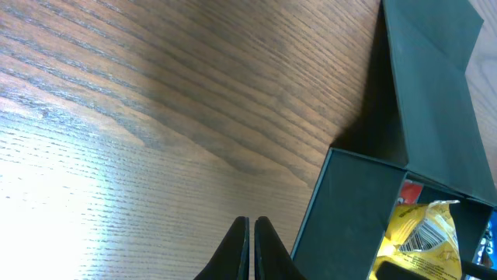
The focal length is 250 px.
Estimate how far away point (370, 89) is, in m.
0.275
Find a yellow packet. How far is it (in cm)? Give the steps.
Position in the image: (420, 247)
Edges: (383, 240), (457, 240)
Size in pixels = 457 - 383 = 74 px
Physical size ≈ 6.0 cm
Depth = focal length · physical size / size in pixels = 250 · 6.0 / 74 = 20.3 cm
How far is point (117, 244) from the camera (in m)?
0.184
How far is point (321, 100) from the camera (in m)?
0.246
